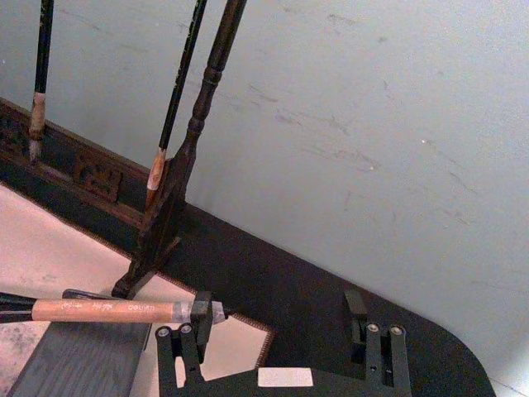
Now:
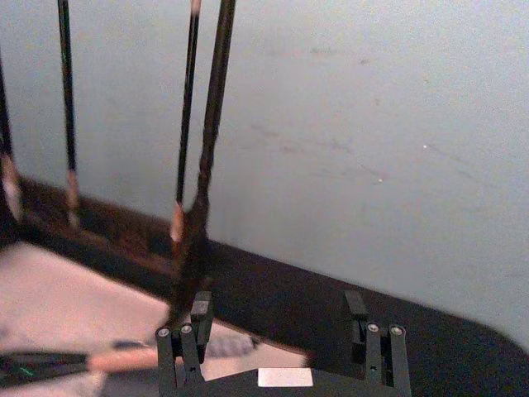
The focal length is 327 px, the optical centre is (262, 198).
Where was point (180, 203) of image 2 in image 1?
[164, 149]
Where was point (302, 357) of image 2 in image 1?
[267, 334]
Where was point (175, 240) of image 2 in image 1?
[150, 188]
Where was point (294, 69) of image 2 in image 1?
[307, 32]
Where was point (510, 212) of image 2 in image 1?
[488, 222]
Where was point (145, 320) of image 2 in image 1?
[103, 273]
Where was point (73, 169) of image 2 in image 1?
[41, 89]
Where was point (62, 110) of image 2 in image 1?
[35, 25]
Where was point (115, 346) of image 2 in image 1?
[64, 294]
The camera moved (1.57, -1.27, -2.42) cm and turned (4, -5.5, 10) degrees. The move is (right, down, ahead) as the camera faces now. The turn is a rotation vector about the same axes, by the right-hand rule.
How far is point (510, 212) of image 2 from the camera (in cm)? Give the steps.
Match in image 1: (488, 222)
Lens distortion: small
Corrected for the turn = (488, 222) rotated by (-4, 5.5, -10) degrees = (542, 202)
Shift in x = 542 - 510 = 32 px
Pixels from centre = 542 - 262 = 280 px
Depth = (focal length * move right - pixels from centre * move ahead) / shift = (327 * 1.57 - 280 * (-2.42)) / 32 = (513.39 - (-677.6)) / 32 = 1190.99 / 32 = 37.2 cm
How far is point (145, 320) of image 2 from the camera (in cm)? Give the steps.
Match in image 1: (103, 273)
Lens distortion: small
Corrected for the turn = (103, 273) rotated by (-4, 5.5, -10) degrees = (154, 317)
Shift in x = 154 - 145 = 9 px, too small to triangulate
Depth by eye ~ 33.7 cm
